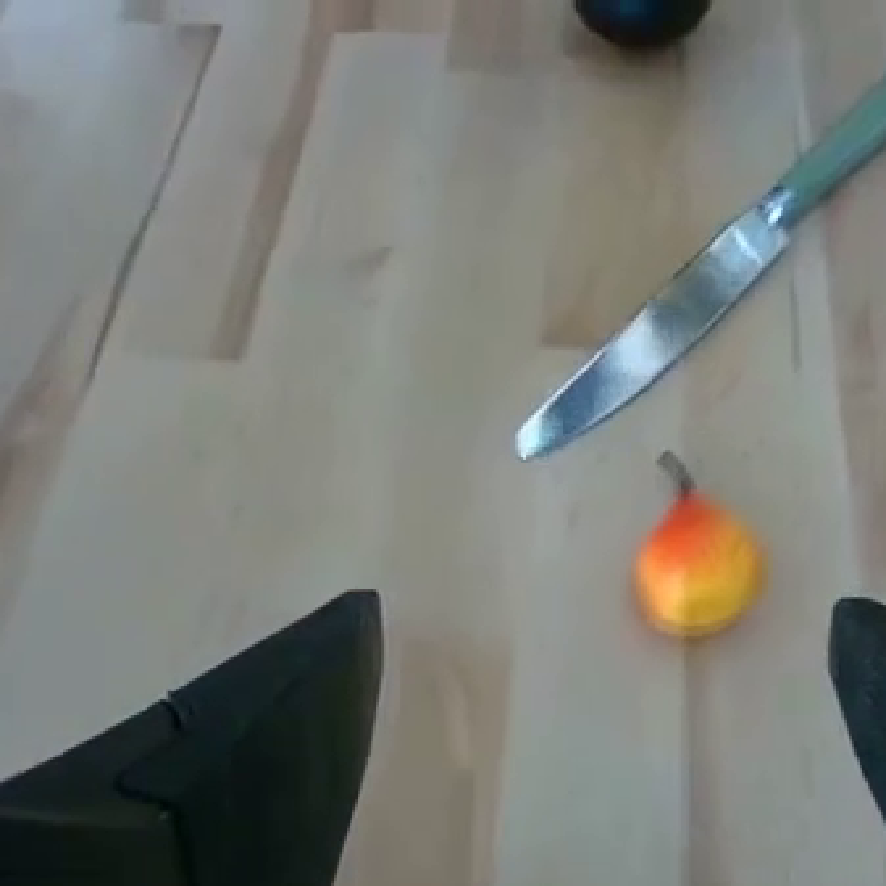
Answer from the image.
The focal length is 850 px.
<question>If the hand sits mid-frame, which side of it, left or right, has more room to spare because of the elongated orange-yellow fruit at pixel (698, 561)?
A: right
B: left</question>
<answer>B</answer>
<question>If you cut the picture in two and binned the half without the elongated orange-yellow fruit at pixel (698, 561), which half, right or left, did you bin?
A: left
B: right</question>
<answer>A</answer>
